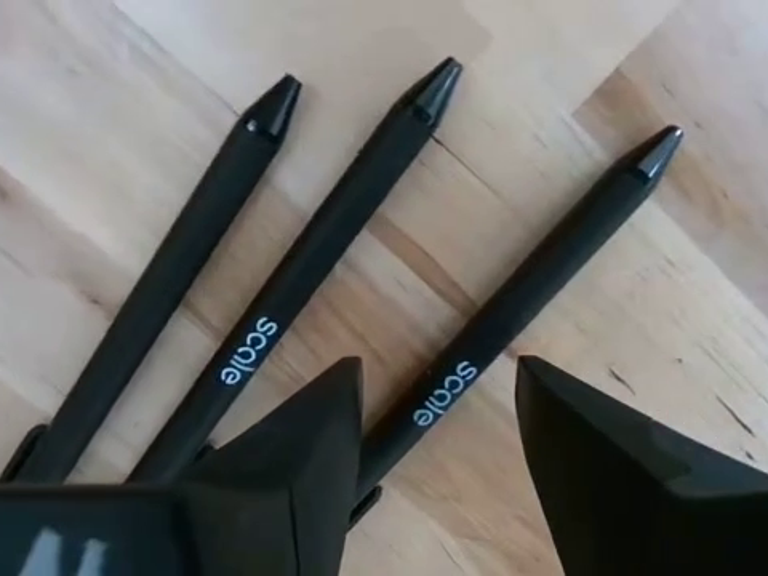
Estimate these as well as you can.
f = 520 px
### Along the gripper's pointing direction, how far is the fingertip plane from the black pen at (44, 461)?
0.8 cm

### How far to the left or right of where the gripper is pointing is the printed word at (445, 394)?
right by 0.1 cm

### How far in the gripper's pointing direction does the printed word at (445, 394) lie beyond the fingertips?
0.7 cm

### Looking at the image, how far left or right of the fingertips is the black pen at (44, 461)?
left by 9.7 cm

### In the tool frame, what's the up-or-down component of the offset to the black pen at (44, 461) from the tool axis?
down by 2.9 cm

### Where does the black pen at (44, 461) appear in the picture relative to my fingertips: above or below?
below

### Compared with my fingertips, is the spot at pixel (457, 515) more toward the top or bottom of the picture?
bottom

